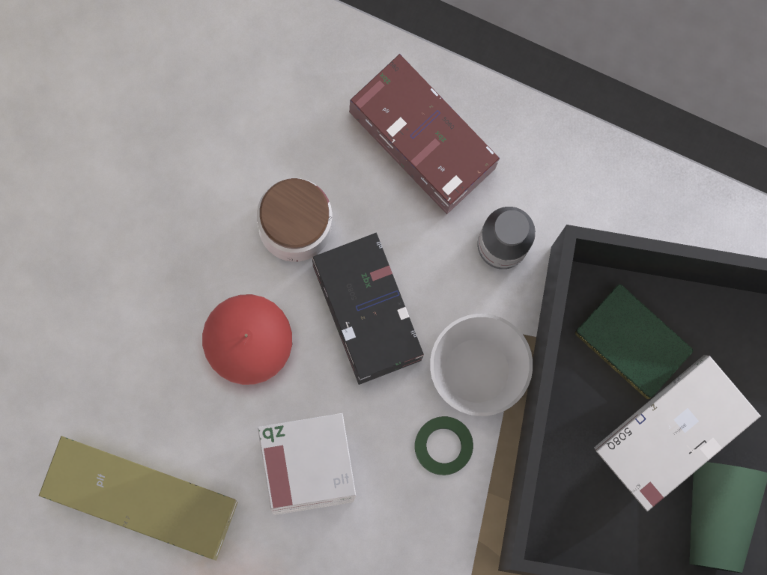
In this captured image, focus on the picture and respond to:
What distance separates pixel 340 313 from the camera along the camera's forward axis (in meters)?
2.68

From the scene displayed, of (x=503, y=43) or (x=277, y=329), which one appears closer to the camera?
(x=277, y=329)

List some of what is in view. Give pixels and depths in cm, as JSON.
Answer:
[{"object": "cup", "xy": [724, 515], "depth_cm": 268.4}, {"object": "box", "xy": [307, 464], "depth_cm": 254.8}]

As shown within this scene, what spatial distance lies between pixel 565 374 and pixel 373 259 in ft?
0.70

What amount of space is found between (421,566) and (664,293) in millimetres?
334

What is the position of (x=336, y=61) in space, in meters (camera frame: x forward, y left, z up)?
(2.784, 0.043, 0.208)

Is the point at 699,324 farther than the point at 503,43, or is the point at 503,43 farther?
the point at 503,43

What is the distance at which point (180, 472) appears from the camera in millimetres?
2743

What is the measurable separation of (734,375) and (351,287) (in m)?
0.36

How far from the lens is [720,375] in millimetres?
2630

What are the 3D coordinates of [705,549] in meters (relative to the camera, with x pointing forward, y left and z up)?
(2.688, -0.286, -0.233)

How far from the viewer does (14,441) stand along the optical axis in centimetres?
274.2

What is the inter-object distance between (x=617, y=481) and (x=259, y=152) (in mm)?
444

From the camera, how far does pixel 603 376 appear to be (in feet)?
9.04

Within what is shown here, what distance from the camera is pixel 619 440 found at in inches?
103.67

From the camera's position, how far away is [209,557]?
8.673 feet

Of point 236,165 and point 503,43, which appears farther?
point 503,43

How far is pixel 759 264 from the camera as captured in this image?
260.2 cm
